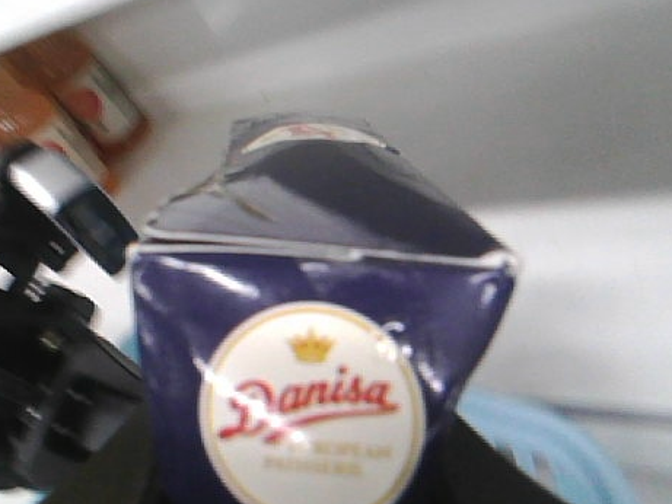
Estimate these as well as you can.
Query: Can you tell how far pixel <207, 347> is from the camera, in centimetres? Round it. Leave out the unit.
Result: 7
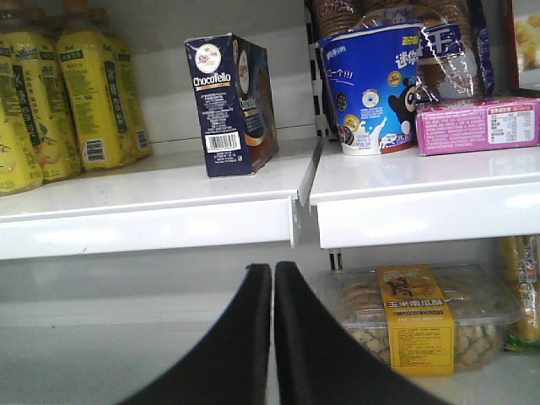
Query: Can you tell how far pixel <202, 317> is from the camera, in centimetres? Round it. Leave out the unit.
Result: 73
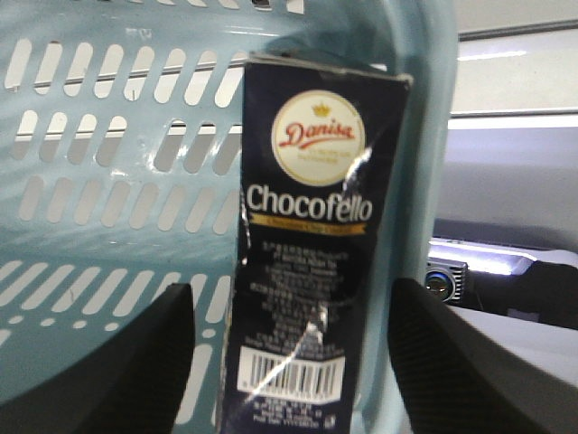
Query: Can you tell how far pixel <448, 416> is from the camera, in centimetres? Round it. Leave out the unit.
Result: 8
